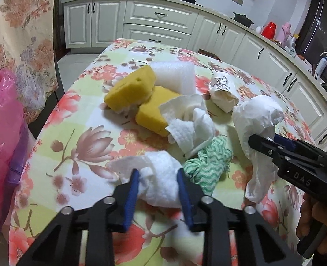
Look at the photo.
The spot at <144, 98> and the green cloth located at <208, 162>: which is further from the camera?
spot at <144, 98>
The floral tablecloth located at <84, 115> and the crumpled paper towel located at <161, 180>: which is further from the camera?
floral tablecloth
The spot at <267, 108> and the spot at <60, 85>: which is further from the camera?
spot at <60, 85>
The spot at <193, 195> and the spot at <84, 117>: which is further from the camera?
spot at <84, 117>
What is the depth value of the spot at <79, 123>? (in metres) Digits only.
0.165
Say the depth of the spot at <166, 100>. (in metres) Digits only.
0.176
